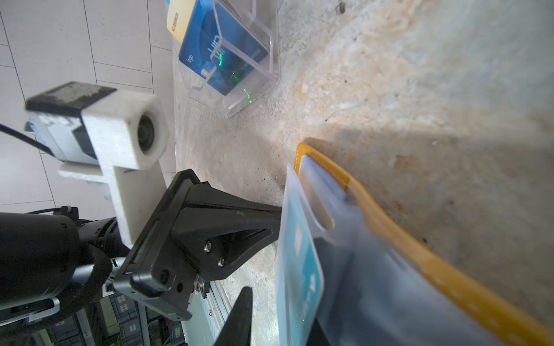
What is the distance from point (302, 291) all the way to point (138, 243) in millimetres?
107

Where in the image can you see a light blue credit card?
(299, 270)

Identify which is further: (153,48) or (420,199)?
(153,48)

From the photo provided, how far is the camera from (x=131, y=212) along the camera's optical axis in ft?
0.394

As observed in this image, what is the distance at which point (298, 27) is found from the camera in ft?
0.429

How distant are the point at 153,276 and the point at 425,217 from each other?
137 millimetres

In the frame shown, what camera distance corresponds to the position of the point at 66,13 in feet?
1.398

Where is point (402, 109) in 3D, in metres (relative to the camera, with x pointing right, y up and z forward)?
(0.059, 0.031, 0.085)

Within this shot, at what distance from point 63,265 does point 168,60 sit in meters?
0.573

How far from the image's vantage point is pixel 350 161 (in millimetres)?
107

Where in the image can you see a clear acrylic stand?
[263,78]

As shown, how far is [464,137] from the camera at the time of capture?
0.069 m

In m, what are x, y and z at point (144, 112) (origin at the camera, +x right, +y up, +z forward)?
(-0.064, 0.036, 0.102)

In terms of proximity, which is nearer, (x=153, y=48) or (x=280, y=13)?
(x=280, y=13)

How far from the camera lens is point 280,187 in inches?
6.45

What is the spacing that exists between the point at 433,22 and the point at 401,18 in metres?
0.013

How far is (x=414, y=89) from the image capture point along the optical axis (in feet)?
0.263

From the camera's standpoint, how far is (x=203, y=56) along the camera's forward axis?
0.577ft

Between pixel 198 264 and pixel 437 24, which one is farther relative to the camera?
pixel 198 264
